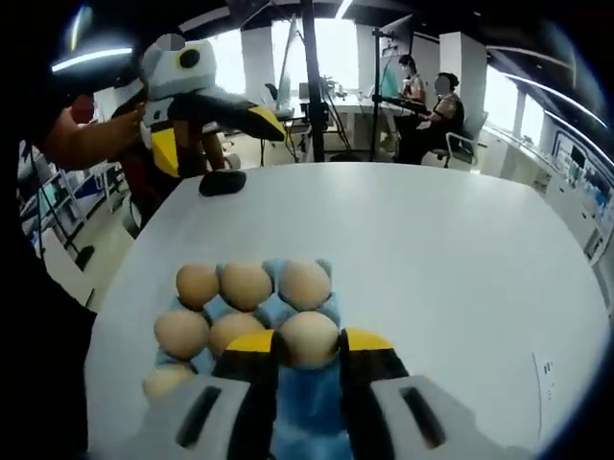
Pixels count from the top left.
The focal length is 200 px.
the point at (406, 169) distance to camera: 16 inches
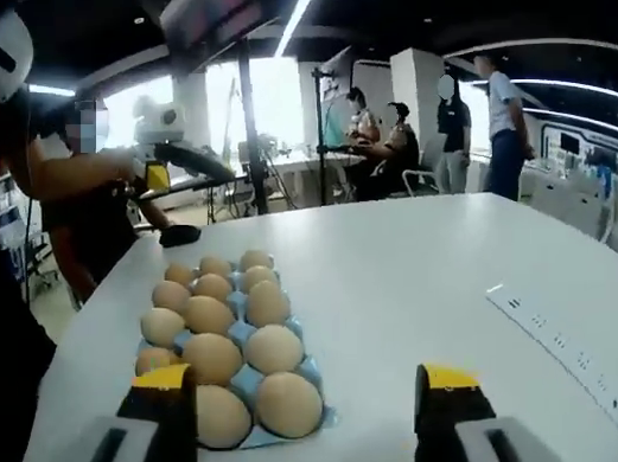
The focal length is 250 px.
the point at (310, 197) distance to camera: 106 inches
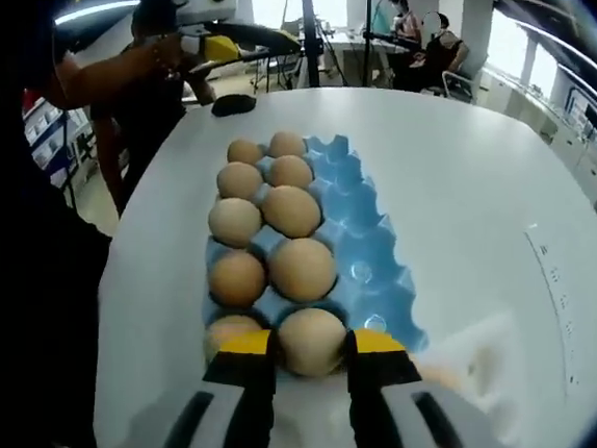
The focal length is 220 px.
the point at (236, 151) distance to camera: 9 inches
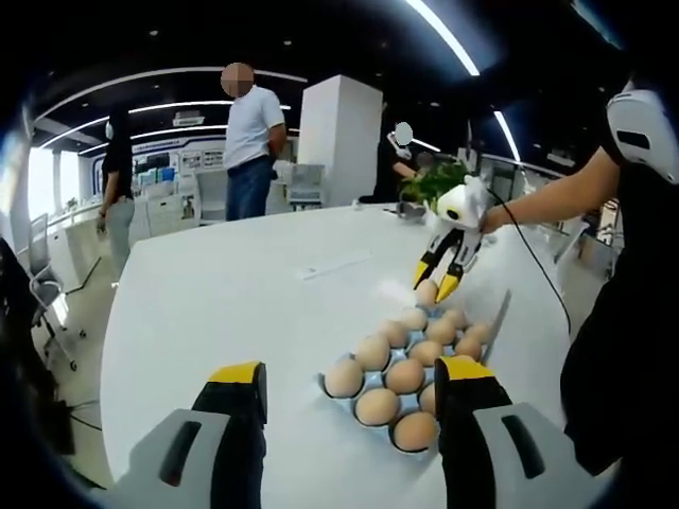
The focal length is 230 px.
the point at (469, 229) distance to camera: 13 inches
